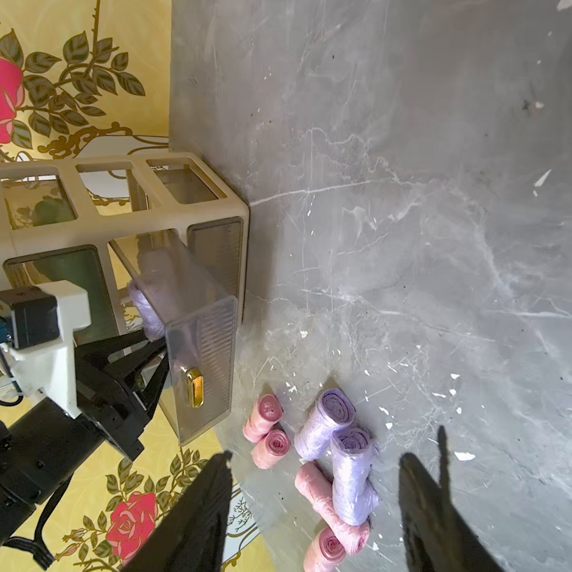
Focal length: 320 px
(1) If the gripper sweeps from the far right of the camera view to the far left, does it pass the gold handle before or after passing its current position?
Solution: after
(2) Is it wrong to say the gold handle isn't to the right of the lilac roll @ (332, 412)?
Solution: no
